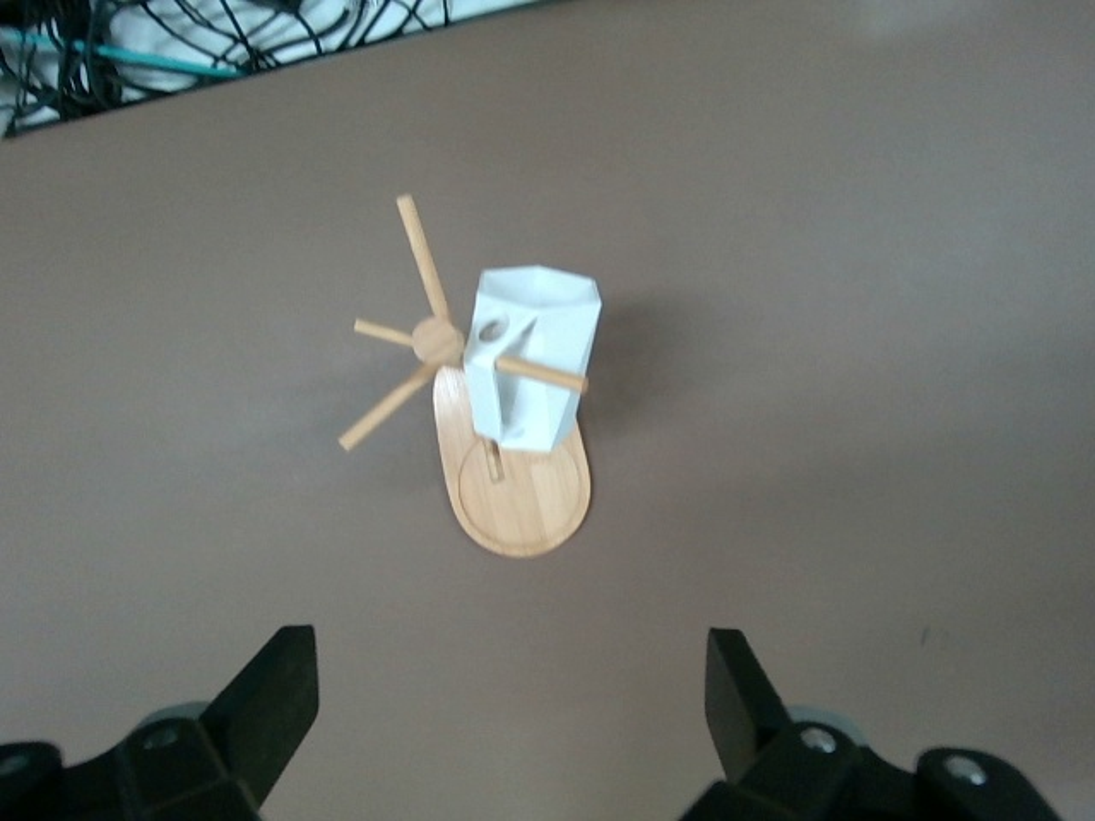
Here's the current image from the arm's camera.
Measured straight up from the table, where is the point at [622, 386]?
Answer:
~0.00 m.
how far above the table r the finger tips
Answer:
~0.49 m.
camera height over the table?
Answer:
~0.65 m.
